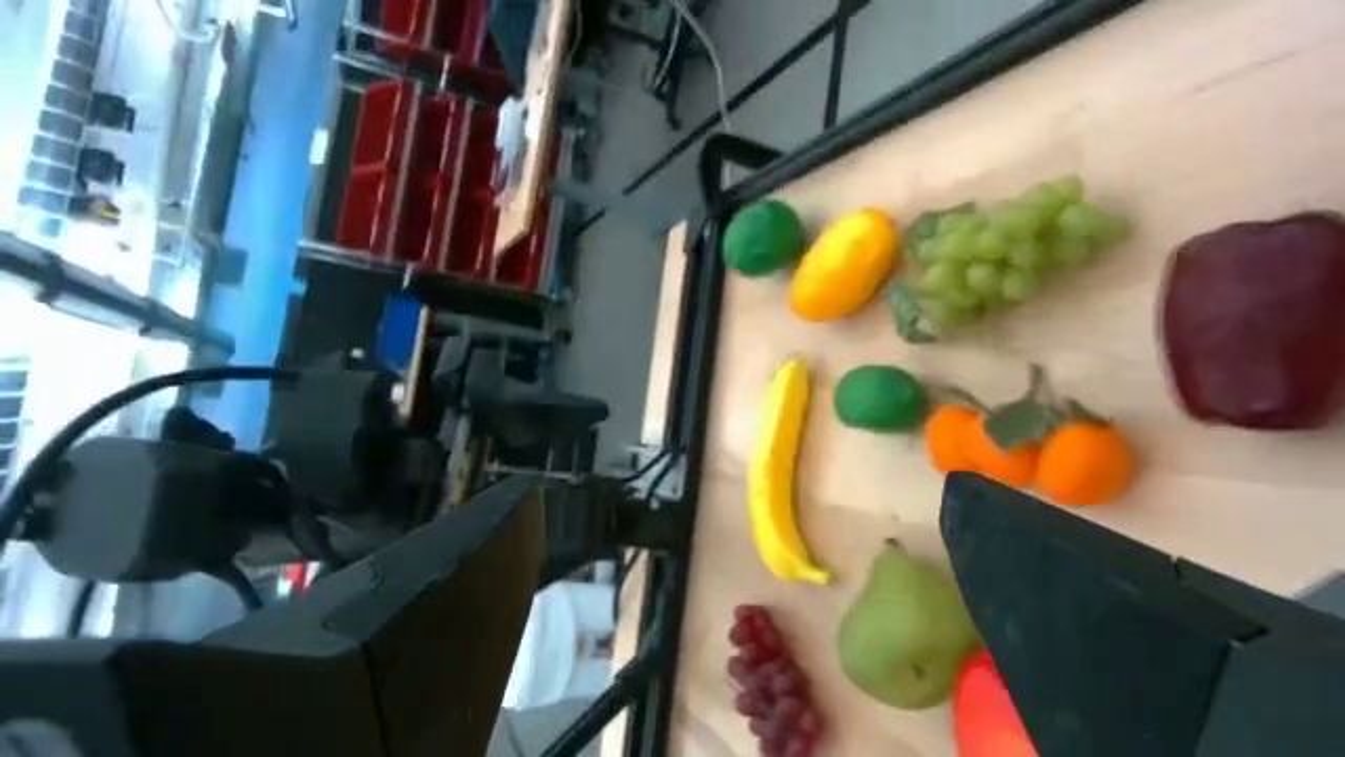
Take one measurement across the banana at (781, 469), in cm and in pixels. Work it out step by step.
Physical size ≈ 16.7 cm
Endpoints: (773, 379), (792, 578)
Size in pixels = √((792 - 773)² + (578 - 379)²) = 200 px
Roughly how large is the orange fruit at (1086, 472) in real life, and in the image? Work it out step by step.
Physical size ≈ 3.9 cm
Endpoints: (1086, 421), (1086, 503)
Size in pixels = 503 - 421 = 82 px
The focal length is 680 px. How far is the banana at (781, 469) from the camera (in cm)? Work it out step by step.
Distance from the camera = focal length · physical size / size in pixels = 680 · 16.7 / 200 = 56.8 cm
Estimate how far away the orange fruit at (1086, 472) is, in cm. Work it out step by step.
Distance from the camera = focal length · physical size / size in pixels = 680 · 3.9 / 82 = 32.3 cm
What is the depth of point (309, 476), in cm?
30.2
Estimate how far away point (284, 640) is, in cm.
5.7
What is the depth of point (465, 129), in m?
4.195
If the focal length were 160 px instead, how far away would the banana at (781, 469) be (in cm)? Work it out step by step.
Distance from the camera = focal length · physical size / size in pixels = 160 · 16.7 / 200 = 13.4 cm
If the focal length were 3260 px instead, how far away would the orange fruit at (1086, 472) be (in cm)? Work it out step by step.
Distance from the camera = focal length · physical size / size in pixels = 3260 · 3.9 / 82 = 155.0 cm
